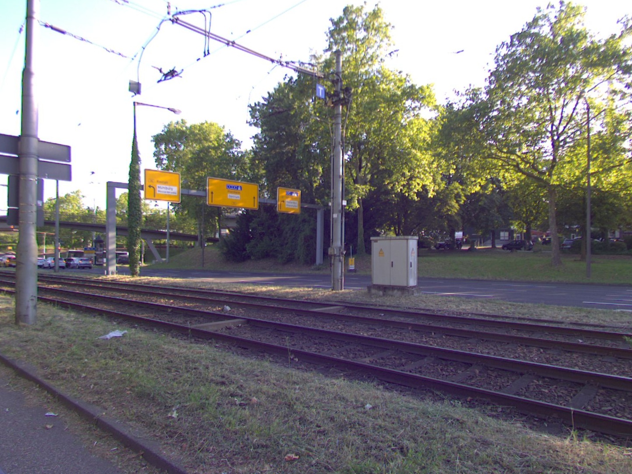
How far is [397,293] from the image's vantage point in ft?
42.0

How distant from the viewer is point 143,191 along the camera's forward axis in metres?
28.6

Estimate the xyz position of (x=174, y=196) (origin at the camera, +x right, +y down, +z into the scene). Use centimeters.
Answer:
(-964, -267, 3032)

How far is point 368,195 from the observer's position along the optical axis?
150 feet

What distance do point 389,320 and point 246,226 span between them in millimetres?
42059

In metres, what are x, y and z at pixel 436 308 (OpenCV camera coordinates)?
(3.11, 1.78, 11.13)

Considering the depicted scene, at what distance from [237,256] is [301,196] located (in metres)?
11.1

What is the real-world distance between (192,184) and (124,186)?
2441cm

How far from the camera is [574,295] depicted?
16.4 meters

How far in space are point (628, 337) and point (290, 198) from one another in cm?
3133

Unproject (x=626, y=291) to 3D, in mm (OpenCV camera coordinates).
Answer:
(13531, 2302, 18610)

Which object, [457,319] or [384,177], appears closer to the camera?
[457,319]

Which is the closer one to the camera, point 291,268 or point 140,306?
point 140,306

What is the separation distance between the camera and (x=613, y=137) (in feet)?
79.6

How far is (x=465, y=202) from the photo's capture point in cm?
5013

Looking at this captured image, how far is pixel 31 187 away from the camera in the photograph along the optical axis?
8.50m

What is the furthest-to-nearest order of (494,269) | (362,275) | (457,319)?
(362,275), (494,269), (457,319)

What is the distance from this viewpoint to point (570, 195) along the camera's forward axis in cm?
3508

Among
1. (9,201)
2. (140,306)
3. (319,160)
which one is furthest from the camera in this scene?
(319,160)

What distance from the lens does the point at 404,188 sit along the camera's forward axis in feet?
138

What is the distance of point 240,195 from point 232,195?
75 cm

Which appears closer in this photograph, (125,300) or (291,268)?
(125,300)

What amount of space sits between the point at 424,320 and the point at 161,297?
397 inches
